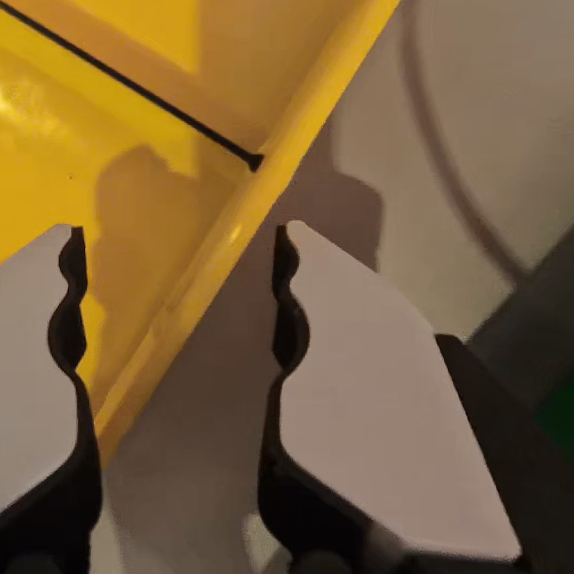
How far away from the viewer does pixel column 144, row 527 sit, in centimetres? Number only.
23.2
Say which is more distant from the camera: pixel column 52, row 534 or pixel column 243, row 538.
pixel column 243, row 538
Please report the distance between the lens and pixel column 131, row 380. (Unit: centimetres) Number only.
14.5
distance from camera to pixel column 296, row 389, in centimetres? Number only.
8.5
